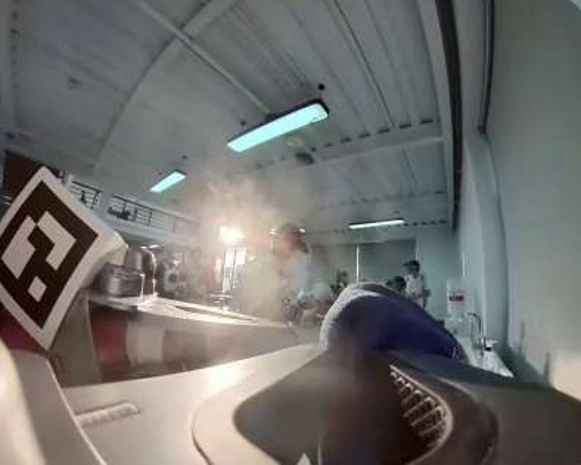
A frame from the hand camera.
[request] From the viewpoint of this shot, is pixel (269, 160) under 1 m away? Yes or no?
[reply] no
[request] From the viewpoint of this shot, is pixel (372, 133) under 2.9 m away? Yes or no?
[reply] yes
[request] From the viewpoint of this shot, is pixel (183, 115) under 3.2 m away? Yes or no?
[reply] yes
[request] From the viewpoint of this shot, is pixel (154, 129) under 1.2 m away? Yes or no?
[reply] no
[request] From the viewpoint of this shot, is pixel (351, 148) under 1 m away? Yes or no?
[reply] no
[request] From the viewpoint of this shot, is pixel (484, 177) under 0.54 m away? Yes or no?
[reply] no
